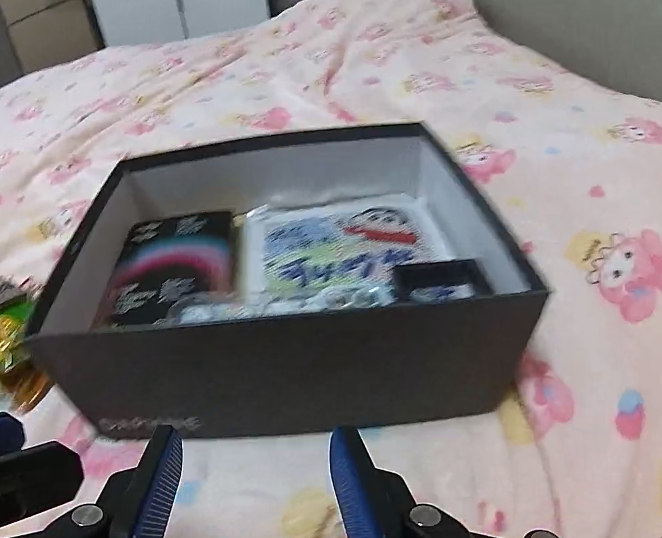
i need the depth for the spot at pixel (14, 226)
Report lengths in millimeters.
445 mm
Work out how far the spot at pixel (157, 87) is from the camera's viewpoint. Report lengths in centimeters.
76.0 cm
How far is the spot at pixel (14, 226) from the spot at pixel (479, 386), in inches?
22.3 in
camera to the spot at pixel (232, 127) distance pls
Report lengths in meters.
0.587 m
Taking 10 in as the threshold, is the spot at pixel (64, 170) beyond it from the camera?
Yep
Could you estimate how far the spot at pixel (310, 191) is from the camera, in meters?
0.408 m
